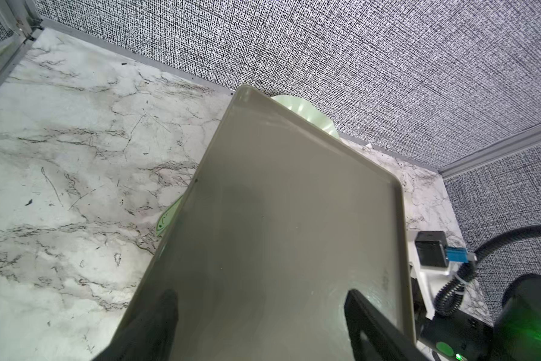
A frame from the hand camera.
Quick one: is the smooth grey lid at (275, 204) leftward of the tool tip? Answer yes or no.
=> No
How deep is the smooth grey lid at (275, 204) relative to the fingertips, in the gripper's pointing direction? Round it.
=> 3 in
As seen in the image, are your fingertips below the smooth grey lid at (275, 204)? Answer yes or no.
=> Yes
